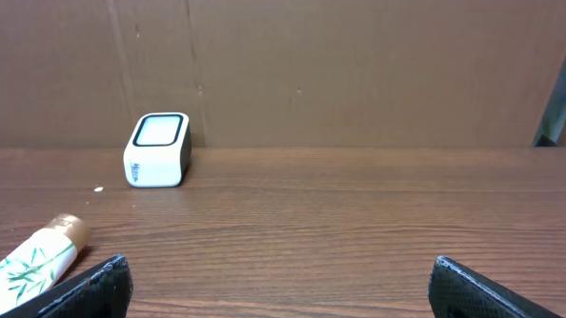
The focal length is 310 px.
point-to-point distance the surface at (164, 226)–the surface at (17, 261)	15.3 cm
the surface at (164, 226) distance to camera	40.7 cm
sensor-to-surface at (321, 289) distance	31.2 cm
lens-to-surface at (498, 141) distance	63.7 cm
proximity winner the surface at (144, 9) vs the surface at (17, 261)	The surface at (17, 261)
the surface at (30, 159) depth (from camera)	60.4 cm
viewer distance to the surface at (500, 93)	59.4 cm
